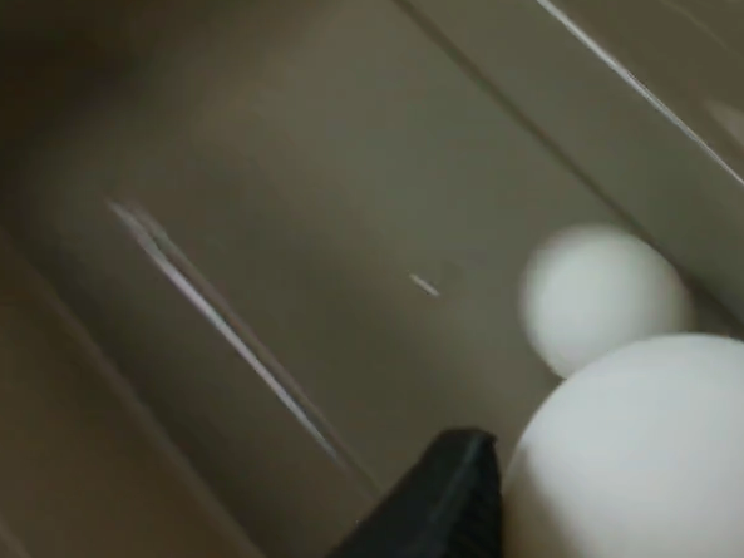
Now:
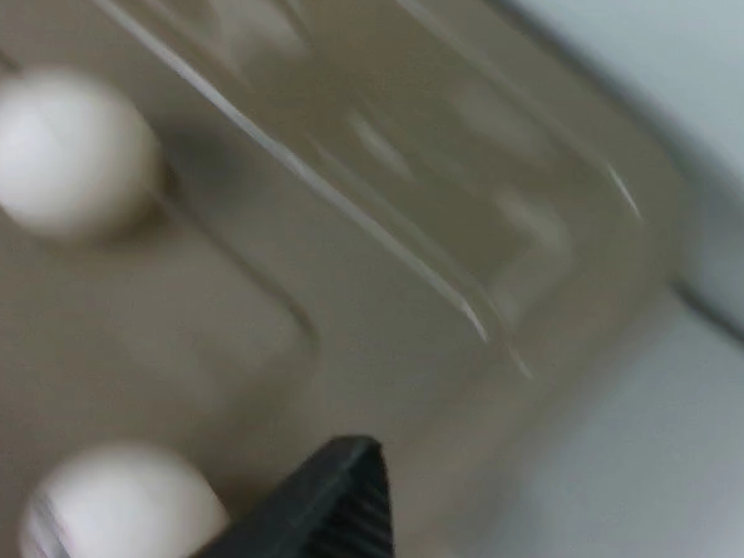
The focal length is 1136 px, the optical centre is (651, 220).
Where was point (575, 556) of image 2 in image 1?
out of view
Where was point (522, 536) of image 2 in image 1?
out of view
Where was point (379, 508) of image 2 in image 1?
on the gripper
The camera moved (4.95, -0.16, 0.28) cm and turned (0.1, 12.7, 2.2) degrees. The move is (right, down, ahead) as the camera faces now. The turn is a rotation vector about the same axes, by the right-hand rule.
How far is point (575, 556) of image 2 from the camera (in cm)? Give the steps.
Same point in image 1: out of view, so can't triangulate
Depth by eye ≈ 30.1 cm
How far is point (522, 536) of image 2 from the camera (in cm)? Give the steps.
Same point in image 1: out of view, so can't triangulate
Depth by eye ≈ 30.1 cm
